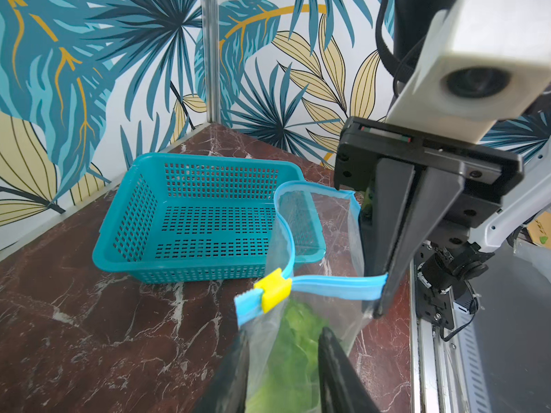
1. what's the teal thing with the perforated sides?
It's a plastic basket.
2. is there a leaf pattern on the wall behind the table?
Yes, it has leaves on it.
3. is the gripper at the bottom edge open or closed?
Open
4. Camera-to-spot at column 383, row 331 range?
About 42.6 cm.
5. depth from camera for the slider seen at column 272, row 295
About 9.8 cm.
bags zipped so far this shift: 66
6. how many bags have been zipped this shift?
66 bags
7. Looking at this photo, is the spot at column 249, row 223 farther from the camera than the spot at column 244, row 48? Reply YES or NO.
NO.
